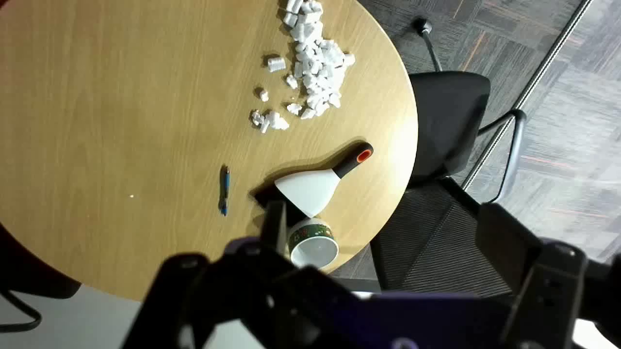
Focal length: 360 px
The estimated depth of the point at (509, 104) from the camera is 206 centimeters.
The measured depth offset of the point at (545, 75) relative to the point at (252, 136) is 119 centimeters.
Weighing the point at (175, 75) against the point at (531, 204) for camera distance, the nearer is the point at (175, 75).
